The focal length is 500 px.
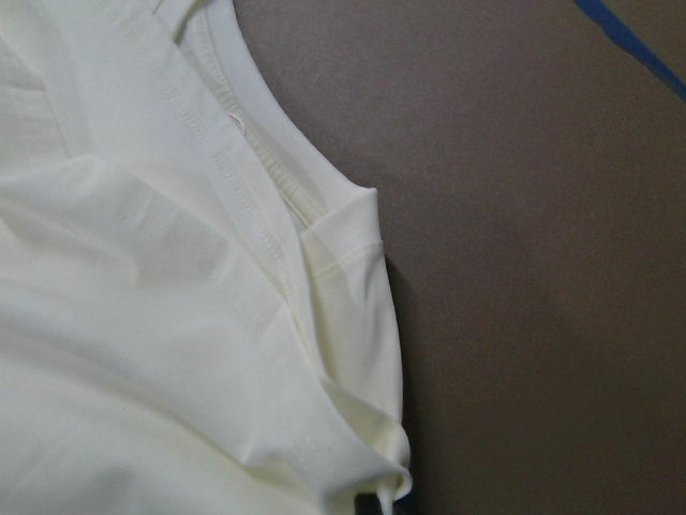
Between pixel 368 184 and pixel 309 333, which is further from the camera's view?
pixel 368 184

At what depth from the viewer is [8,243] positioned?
241mm

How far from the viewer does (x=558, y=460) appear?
206 millimetres

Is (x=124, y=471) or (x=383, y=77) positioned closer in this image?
(x=124, y=471)

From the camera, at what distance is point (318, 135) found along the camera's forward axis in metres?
0.249

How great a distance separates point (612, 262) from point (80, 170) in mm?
251

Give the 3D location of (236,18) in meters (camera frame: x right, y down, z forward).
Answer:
(-0.058, -0.128, 0.268)

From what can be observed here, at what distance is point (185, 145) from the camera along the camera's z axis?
0.247 meters

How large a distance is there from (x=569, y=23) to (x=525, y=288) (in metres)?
0.133

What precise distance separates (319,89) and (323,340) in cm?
12.8

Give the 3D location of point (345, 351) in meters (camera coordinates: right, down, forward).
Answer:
(0.001, 0.041, 0.214)

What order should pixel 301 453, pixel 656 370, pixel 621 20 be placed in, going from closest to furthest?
pixel 301 453 → pixel 656 370 → pixel 621 20

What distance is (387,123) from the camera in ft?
0.804

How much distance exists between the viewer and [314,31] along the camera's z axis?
26.0cm

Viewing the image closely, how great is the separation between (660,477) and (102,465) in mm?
228

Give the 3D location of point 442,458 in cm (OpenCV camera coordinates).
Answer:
(4.2, 8.7, 21.3)

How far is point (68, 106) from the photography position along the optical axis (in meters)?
0.262

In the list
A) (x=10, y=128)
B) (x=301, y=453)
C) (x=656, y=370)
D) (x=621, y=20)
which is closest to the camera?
(x=301, y=453)

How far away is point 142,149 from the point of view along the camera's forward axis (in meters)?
0.249

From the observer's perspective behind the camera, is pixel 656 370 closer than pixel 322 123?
Yes

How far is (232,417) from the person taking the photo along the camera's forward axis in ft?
0.678

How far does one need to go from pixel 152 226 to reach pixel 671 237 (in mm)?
235

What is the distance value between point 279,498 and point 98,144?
7.55 inches
